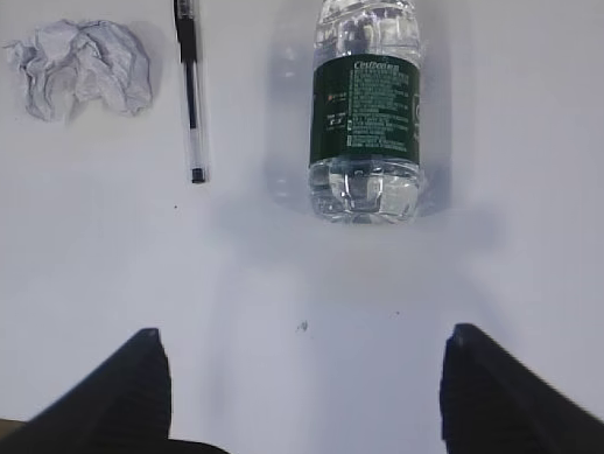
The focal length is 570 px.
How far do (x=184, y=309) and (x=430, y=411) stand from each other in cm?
16.0

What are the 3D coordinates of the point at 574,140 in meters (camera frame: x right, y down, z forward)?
(0.151, -0.048, 0.318)

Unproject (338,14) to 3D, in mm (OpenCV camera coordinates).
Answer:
(20, -114, 308)

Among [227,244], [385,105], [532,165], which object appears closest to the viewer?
[385,105]

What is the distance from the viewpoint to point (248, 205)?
14.24 inches

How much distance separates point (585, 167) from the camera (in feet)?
1.034

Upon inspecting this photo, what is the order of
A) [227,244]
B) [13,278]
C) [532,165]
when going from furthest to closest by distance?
[13,278] → [227,244] → [532,165]

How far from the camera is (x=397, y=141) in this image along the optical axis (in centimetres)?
29.1

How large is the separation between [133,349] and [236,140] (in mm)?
276

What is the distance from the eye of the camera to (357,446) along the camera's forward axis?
0.326 m

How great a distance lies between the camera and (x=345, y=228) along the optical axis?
344 mm

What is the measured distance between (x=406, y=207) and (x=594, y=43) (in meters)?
0.145

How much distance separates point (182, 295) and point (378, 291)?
0.409 ft

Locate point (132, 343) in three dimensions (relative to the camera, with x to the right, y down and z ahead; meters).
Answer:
(-0.032, 0.022, 0.108)

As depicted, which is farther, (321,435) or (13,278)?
(13,278)

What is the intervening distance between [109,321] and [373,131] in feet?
0.702

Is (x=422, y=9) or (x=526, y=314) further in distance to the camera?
(x=422, y=9)

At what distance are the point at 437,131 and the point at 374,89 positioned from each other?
6.5 centimetres

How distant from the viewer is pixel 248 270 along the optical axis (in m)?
0.356

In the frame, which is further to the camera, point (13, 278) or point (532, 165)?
point (13, 278)

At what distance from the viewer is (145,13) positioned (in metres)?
0.400

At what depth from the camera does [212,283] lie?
361mm

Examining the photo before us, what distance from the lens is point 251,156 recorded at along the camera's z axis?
366 millimetres
